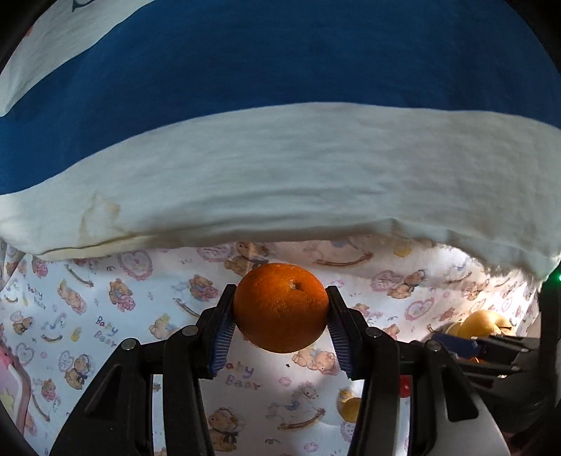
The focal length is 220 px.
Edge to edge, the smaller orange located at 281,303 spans 1.7 inches.
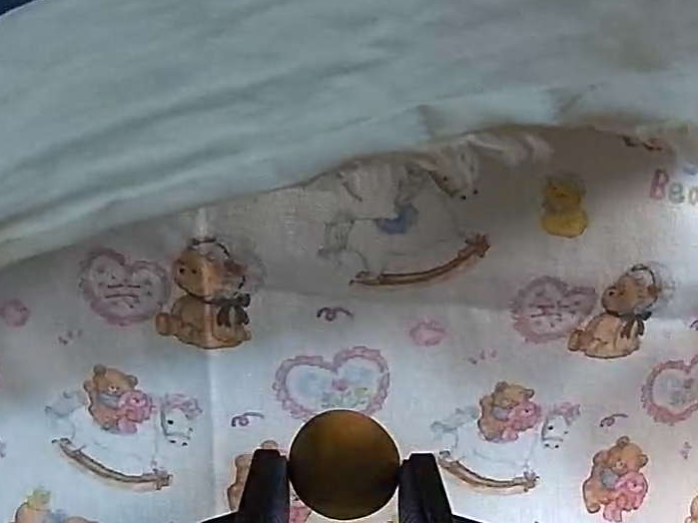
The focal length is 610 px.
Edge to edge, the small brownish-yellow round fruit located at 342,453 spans 0.9 inches.
